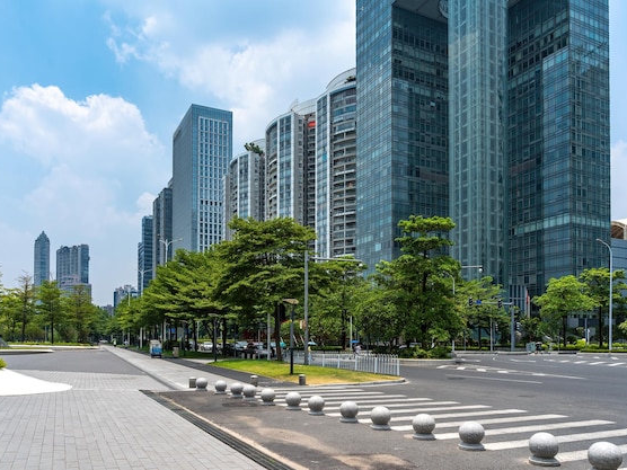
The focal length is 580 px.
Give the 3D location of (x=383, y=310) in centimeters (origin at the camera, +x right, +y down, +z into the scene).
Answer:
(569, 611, 4721)

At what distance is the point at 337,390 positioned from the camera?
22.7 meters

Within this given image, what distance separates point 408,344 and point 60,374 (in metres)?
29.8

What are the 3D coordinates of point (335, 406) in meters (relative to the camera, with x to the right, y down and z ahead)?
(0.65, 5.04, 17.19)

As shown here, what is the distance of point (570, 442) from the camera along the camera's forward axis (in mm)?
11722

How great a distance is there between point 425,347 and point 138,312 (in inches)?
1512

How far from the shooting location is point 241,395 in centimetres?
1888

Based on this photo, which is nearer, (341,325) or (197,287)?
(197,287)

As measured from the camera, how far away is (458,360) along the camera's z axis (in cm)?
4370

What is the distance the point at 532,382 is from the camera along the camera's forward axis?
86.8 feet

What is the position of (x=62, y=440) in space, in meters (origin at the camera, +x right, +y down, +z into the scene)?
(-4.82, 3.95, 11.21)

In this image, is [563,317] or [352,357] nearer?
[352,357]

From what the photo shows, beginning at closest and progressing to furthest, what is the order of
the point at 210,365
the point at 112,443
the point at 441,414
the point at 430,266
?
the point at 112,443 → the point at 441,414 → the point at 210,365 → the point at 430,266

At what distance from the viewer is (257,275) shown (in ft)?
111

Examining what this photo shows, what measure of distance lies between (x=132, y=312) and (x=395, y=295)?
147 ft

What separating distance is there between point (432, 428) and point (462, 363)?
33.3m

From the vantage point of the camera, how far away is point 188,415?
14753mm

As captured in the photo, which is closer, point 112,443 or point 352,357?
point 112,443

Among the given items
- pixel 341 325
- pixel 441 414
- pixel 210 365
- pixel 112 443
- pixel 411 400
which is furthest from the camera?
pixel 341 325

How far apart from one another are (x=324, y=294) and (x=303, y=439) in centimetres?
2436

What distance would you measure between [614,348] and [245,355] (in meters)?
37.4

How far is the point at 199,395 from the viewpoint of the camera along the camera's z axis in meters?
19.4

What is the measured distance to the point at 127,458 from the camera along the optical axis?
9722 millimetres
